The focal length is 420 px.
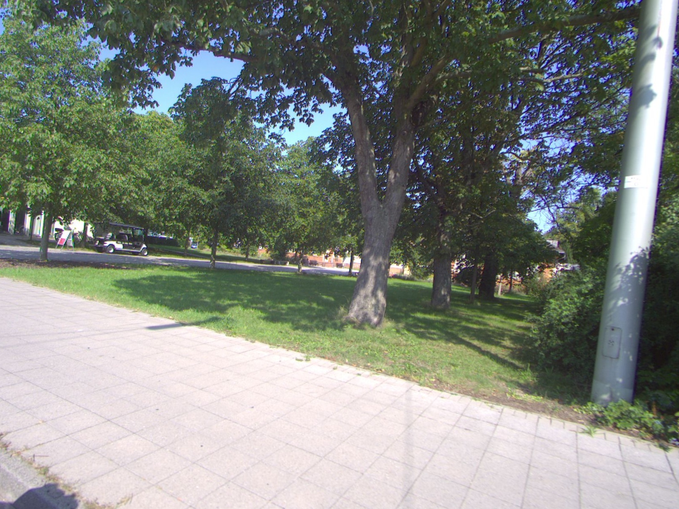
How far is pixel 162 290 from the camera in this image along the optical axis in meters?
10.4

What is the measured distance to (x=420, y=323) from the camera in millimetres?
9654

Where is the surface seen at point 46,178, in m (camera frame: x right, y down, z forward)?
(-8.96, -2.24, 12.44)

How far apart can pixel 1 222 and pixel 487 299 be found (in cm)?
3374

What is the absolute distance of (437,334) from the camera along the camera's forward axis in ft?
27.3

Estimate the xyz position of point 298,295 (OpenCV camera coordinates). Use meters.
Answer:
(-1.27, 1.23, 12.82)

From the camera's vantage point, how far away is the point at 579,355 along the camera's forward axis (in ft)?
19.7

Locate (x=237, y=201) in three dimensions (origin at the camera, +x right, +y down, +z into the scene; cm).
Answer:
(-532, -267, 2173)

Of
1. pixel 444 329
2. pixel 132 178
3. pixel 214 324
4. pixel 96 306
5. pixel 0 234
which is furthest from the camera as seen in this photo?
pixel 0 234

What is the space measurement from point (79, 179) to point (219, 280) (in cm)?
633

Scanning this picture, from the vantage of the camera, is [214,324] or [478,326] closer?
[214,324]

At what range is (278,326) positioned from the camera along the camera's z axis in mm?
7257

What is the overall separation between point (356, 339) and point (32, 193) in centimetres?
1052

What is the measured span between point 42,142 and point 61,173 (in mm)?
1212

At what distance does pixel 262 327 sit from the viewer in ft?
22.5

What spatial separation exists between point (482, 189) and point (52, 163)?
1520 cm

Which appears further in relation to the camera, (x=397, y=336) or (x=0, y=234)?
(x=0, y=234)

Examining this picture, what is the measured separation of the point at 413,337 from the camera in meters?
7.47

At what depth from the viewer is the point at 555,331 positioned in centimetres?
663

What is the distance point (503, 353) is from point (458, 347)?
77cm

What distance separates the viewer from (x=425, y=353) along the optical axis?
6.43m

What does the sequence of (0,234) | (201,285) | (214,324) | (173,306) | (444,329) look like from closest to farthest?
1. (214,324)
2. (173,306)
3. (444,329)
4. (201,285)
5. (0,234)

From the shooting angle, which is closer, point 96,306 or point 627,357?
point 627,357
